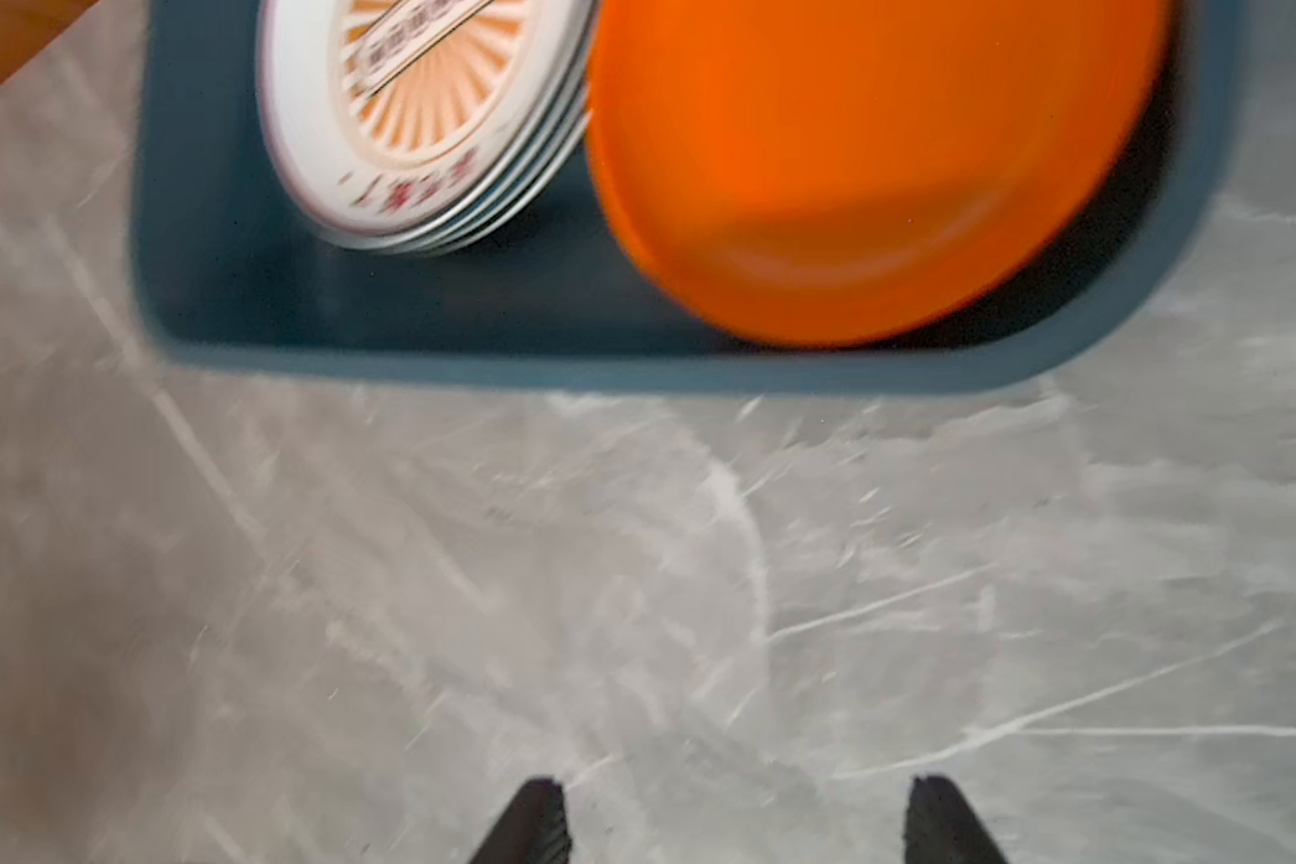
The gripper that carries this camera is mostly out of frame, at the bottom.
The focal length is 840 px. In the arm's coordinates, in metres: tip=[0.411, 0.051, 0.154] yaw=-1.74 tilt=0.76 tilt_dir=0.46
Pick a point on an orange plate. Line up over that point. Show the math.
Orange plate: at (888, 3)
Where the gripper would land: (992, 612)
Offset right in the image ≈ -0.013 m
Offset up in the image ≈ 0.146 m
Image right, in the arm's axes = (cos(yaw), sin(yaw)) = (cos(-1.74), sin(-1.74)) = (-0.168, -0.986)
Image up, in the arm's axes = (-sin(yaw), cos(yaw)) = (0.986, -0.168)
Move = offset right * image right + offset up * image up = -0.013 * (-0.168, -0.986) + 0.146 * (0.986, -0.168) = (0.146, -0.012) m
Goal = tip + move = (0.411, 0.051) + (0.146, -0.012) = (0.557, 0.039) m
Distance to move = sqrt(0.146^2 + (-0.012)^2) = 0.146 m
Lined up to begin with (within 0.02 m)? 0.146 >= 0.02, so no
